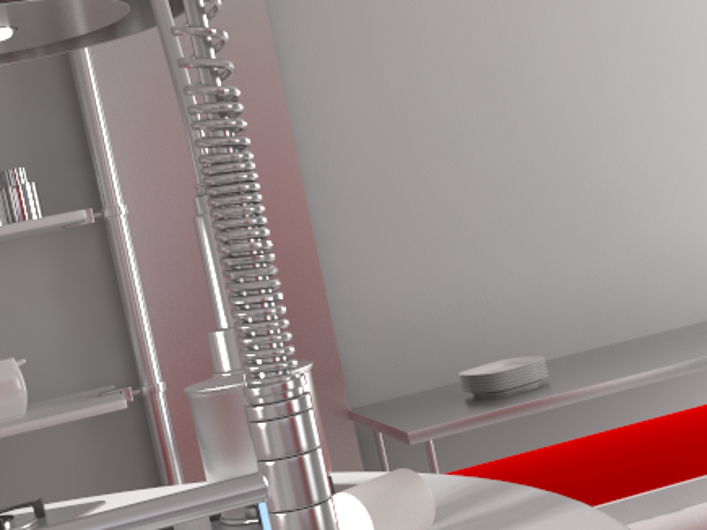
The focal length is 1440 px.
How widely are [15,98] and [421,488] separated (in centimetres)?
301

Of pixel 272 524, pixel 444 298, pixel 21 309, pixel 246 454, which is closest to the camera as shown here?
pixel 272 524

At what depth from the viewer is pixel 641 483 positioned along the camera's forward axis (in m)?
5.10

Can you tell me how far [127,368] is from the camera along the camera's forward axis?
4.41 metres

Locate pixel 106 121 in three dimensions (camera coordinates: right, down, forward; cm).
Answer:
(-69, -40, 409)

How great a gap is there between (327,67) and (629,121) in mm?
1042

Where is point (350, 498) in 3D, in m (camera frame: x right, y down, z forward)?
(0.00, 0.26, 1.60)

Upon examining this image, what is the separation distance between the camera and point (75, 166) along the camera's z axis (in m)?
4.38

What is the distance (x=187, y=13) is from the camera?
2.89 ft

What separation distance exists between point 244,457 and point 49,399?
247 centimetres

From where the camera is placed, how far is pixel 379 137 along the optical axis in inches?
181

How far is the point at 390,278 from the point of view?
4600 millimetres

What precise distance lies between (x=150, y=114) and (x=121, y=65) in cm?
17

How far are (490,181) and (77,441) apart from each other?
1.53 meters

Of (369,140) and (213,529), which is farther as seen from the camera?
(369,140)

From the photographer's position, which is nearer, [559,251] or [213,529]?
[213,529]

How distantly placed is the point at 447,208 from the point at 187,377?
991mm

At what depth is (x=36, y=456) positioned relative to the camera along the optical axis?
14.3 ft

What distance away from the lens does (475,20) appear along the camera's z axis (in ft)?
15.3

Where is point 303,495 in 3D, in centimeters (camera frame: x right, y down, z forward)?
(-3, 14, 88)

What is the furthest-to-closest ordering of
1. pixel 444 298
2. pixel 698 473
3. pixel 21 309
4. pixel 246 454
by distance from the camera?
1. pixel 698 473
2. pixel 444 298
3. pixel 21 309
4. pixel 246 454

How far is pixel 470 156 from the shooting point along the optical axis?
4662mm

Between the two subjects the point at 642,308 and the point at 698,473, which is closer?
the point at 642,308
